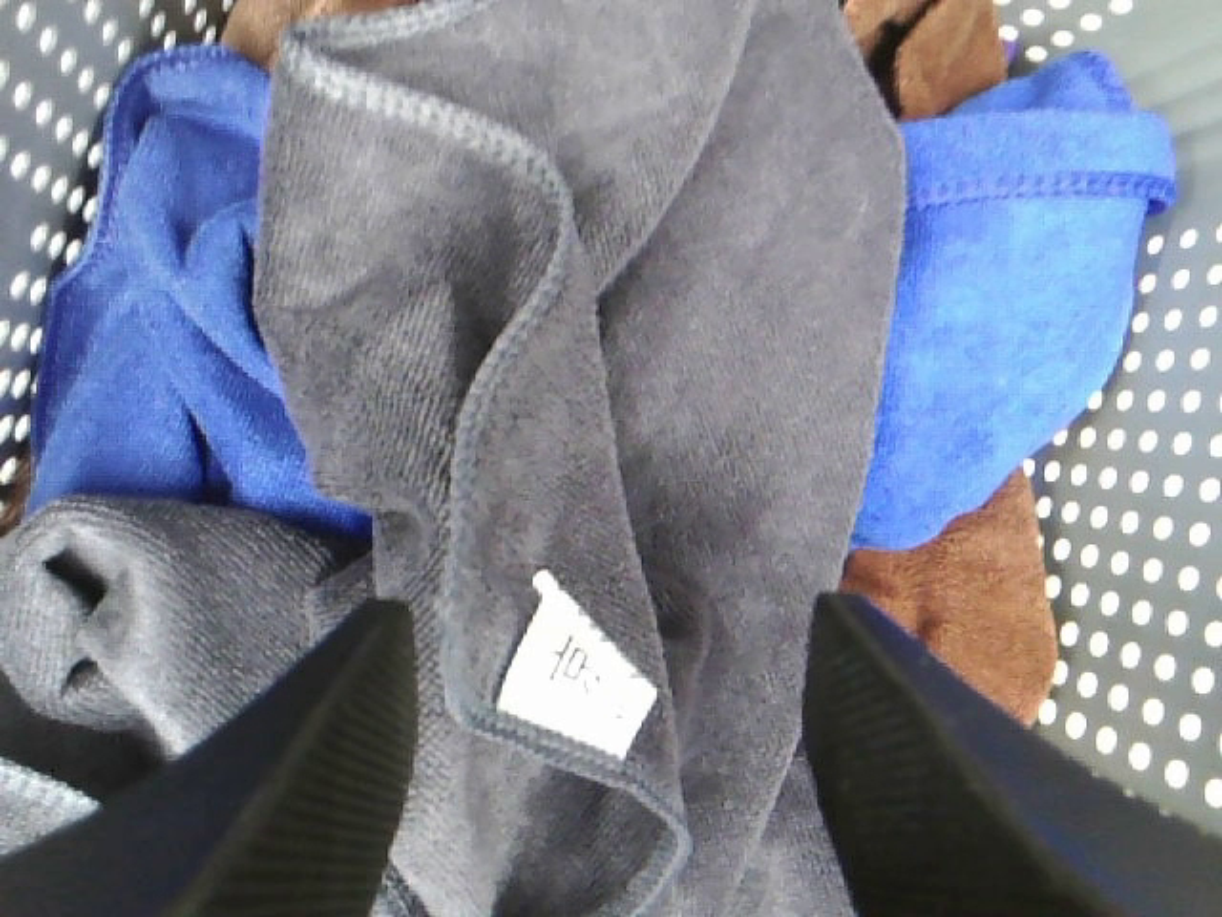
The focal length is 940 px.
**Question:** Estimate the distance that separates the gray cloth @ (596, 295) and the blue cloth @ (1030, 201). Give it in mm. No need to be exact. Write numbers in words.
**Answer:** One hundred four millimetres

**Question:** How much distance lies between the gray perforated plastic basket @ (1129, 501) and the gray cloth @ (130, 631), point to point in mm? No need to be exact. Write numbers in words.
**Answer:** Two hundred twenty-six millimetres

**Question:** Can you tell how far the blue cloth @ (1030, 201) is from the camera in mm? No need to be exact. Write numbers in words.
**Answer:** Two hundred nineteen millimetres

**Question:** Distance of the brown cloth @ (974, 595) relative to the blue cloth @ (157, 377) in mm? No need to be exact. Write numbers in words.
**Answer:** Two hundred millimetres

